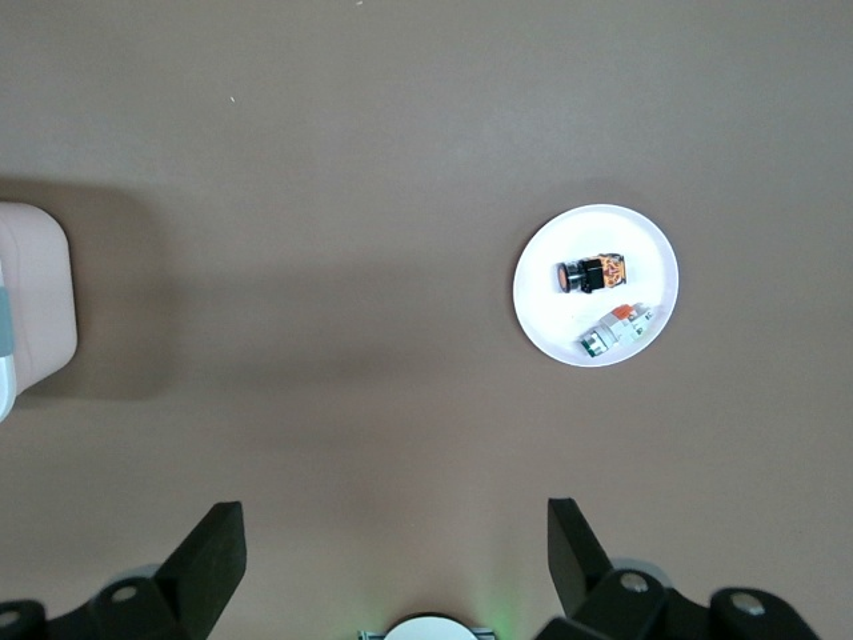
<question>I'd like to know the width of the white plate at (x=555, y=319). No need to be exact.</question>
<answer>around 18 cm</answer>
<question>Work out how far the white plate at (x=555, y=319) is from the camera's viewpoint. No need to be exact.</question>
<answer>around 60 cm</answer>
